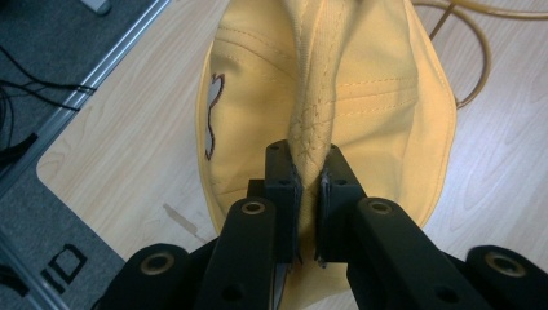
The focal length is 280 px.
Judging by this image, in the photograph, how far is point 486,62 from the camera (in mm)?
336

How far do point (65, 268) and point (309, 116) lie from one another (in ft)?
4.06

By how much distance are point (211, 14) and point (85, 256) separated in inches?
39.16

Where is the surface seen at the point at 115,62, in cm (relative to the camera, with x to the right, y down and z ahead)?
(-64.6, -37.8, 113.7)

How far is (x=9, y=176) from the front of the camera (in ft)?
3.57

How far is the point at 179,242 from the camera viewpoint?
337 mm

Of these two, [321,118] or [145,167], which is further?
[145,167]

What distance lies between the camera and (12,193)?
107.5 centimetres

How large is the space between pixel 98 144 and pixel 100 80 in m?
0.93

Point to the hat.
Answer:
(336,97)

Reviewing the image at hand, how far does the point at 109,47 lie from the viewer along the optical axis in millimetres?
1164

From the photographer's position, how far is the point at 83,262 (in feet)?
3.22

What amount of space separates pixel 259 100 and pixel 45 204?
4.116 ft

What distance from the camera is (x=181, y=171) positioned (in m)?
0.36

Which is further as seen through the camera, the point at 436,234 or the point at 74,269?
the point at 74,269

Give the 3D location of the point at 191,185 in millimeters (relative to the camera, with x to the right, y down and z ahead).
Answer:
(-103, 38, 350)

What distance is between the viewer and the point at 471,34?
34.6 centimetres

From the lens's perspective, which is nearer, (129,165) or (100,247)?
(129,165)
